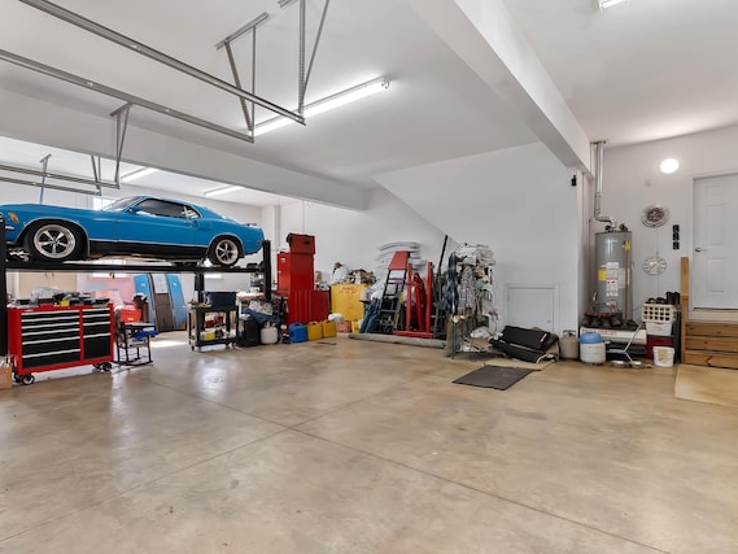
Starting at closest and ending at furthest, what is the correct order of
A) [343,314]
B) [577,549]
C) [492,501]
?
[577,549] → [492,501] → [343,314]

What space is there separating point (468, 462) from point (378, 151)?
5.74 m

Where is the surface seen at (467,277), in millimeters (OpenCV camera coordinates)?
(1450, -1, 5819)

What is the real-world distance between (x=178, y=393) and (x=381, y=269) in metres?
6.55

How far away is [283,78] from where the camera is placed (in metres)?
4.45

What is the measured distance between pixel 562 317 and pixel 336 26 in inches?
216

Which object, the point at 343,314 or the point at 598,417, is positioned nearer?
the point at 598,417

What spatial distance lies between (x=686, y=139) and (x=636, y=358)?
11.8ft

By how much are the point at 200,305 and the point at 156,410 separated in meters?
3.26

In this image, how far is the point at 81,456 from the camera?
102 inches

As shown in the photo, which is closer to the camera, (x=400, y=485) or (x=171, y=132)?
(x=400, y=485)

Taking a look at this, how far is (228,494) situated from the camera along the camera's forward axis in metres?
2.11

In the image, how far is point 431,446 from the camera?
9.00 ft

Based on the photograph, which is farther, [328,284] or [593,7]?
[328,284]

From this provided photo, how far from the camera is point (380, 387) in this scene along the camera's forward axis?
4.31m

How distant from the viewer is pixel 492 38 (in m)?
3.02

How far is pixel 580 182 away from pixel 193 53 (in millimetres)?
5969

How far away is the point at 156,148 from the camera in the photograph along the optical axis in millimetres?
6114

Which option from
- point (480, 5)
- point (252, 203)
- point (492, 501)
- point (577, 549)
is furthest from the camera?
point (252, 203)

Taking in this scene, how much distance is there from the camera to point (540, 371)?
16.7 ft

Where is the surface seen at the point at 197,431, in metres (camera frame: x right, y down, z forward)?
(-1.33, 1.20, 3.02)

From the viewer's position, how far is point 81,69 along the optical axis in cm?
418

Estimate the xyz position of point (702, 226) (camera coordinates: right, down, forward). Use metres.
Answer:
(5.24, -0.80, 6.29)
